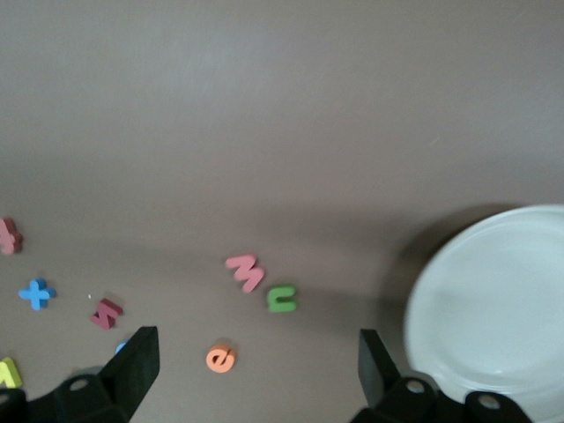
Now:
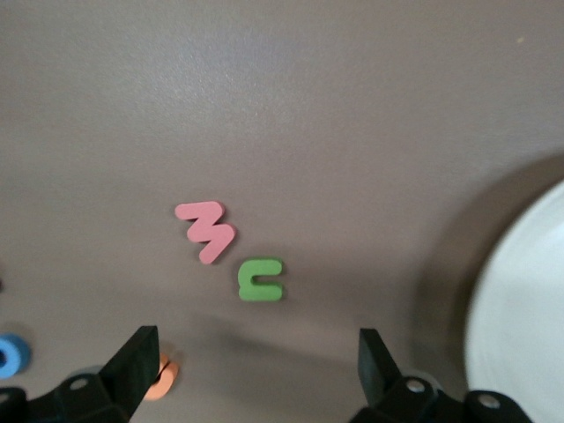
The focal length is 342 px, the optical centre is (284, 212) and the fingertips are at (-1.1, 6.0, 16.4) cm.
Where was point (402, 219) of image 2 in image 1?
[369, 254]
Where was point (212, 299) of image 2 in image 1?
[252, 312]
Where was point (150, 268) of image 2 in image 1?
[212, 297]
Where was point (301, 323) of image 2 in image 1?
[310, 323]
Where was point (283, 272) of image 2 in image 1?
[295, 293]
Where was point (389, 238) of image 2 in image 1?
[361, 266]
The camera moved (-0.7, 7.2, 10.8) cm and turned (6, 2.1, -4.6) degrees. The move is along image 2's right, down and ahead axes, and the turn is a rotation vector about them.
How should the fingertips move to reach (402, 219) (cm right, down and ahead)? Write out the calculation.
In image 1: (369, 254)
Lens distortion: small
Corrected for the turn = (369, 254) rotated by (-6, -2.1, 4.6) degrees = (352, 297)
Disparity in y = 297 - 219 = 78 px
Pixels from centre = 297 - 212 = 85 px
Depth = (focal length * move down - pixels from centre * move ahead) / disparity = (342 * 7.2 - 85 * 10.8) / 78 = (2462.4 - 918) / 78 = 1544.4 / 78 = 19.8 cm
Right of the camera = (x - centre x) * depth / focal length = (402 - 284) * 19.8 / 342 = 6.8 cm
Down from the camera = (y - centre y) * depth / focal length = (219 - 212) * 19.8 / 342 = 0.4 cm
From the fingertips = (right, down, depth) - fingertips = (6.8, 0.4, 19.8) - (-1.1, 6.0, 16.4) = (7.9, -5.6, 3.4) cm
Would closing now pinch that exact spot? no
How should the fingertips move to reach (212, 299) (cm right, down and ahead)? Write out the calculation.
In image 1: (252, 312)
Lens distortion: small
Corrected for the turn = (252, 312) rotated by (-6, -2.1, 4.6) degrees = (228, 349)
Disparity in y = 349 - 299 = 50 px
Pixels from centre = 349 - 212 = 137 px
Depth = (focal length * move down - pixels from centre * move ahead) / disparity = (342 * 7.2 - 137 * 10.8) / 50 = (2462.4 - 1479.6) / 50 = 982.8 / 50 = 19.7 cm
Right of the camera = (x - centre x) * depth / focal length = (212 - 284) * 19.7 / 342 = -4.1 cm
Down from the camera = (y - centre y) * depth / focal length = (299 - 212) * 19.7 / 342 = 5.0 cm
From the fingertips = (right, down, depth) - fingertips = (-4.1, 5.0, 19.7) - (-1.1, 6.0, 16.4) = (-3.0, -1.0, 3.3) cm
Would closing now pinch that exact spot? no
